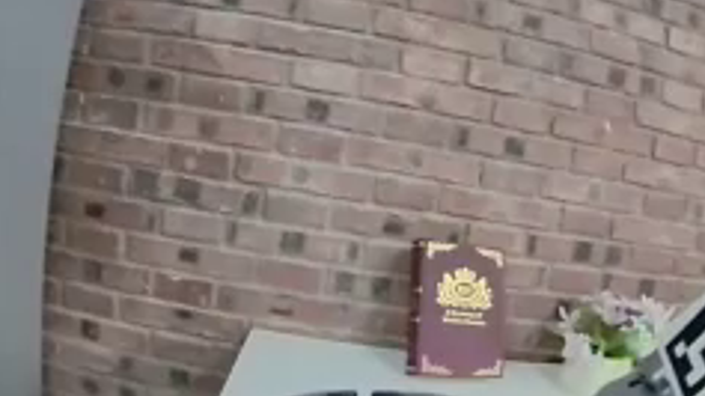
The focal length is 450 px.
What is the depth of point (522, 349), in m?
0.81
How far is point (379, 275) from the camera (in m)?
0.78
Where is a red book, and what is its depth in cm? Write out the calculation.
Pixel: (459, 287)
Edges: (456, 245), (456, 376)
Apparent size = 376 - 245 = 131 px
Physical size ≈ 21.5 cm
Distance from the camera = focal length * physical size / apparent size = 450 * 21.5 / 131 = 73.9 cm
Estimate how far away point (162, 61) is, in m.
0.74
